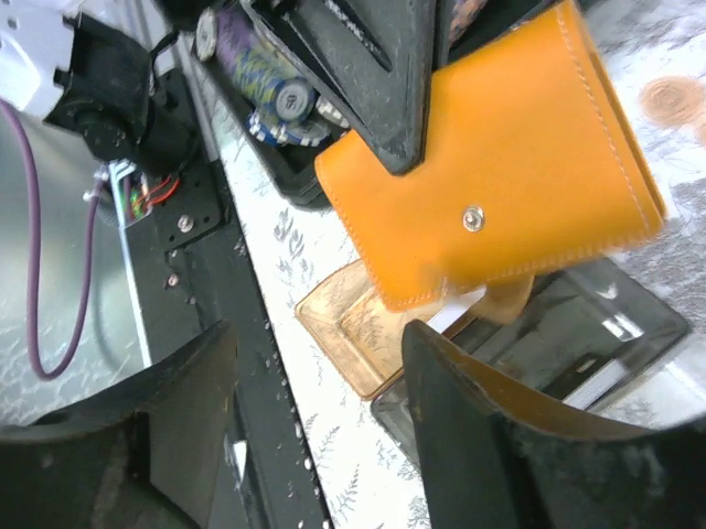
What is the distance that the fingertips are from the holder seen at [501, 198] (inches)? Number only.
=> 3.0
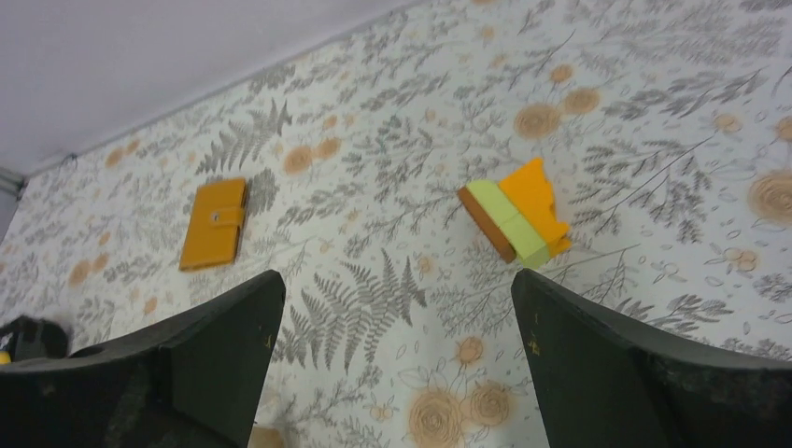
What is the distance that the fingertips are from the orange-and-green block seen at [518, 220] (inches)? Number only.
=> 6.8
